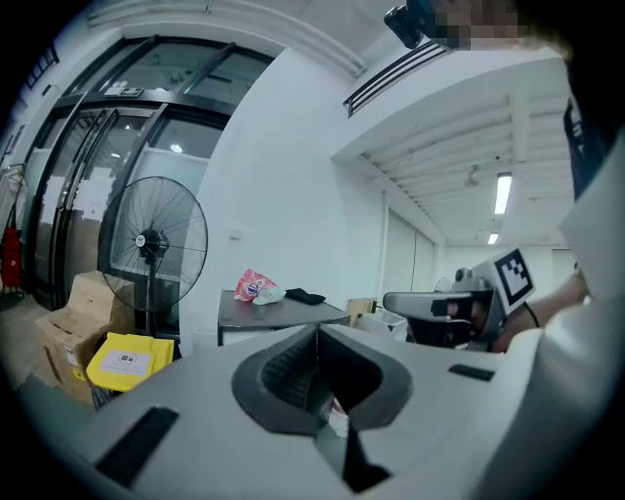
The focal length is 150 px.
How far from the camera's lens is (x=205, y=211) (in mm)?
970

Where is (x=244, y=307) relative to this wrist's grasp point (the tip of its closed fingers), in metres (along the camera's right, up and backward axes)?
(-0.323, -0.208, -0.498)

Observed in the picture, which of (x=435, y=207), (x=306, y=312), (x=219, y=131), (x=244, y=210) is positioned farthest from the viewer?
(x=435, y=207)

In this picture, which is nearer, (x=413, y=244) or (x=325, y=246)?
(x=325, y=246)

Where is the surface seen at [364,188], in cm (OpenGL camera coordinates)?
(70.7, 85.1, -191.7)

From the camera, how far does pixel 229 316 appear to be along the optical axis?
48.0 cm

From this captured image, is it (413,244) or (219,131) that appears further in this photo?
(413,244)

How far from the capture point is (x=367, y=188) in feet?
6.42

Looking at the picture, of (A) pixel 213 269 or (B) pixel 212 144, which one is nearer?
(A) pixel 213 269

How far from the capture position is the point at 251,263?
1.17 metres

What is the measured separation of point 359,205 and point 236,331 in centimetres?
187.2

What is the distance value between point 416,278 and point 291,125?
3935 mm

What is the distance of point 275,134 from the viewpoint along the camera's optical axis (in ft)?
4.06

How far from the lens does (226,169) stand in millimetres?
1034

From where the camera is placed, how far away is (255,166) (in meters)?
1.16

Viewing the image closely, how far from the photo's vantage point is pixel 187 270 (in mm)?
887

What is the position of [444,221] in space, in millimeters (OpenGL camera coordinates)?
(3369, 736, -3036)

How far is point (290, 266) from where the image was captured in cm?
134.6

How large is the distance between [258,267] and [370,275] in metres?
1.50

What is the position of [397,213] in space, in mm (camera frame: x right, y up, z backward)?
(1673, 726, -2671)

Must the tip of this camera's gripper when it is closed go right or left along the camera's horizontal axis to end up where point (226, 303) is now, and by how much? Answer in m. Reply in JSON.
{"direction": "left", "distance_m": 0.415}

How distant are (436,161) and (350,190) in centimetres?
129.0

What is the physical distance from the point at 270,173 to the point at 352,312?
1805 millimetres

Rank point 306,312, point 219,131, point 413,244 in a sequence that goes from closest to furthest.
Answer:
point 306,312
point 219,131
point 413,244

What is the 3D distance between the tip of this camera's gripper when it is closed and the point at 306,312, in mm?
620

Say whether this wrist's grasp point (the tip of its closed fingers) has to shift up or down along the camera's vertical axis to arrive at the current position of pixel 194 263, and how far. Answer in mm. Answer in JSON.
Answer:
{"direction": "down", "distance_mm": 48}

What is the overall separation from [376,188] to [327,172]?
3.118 ft
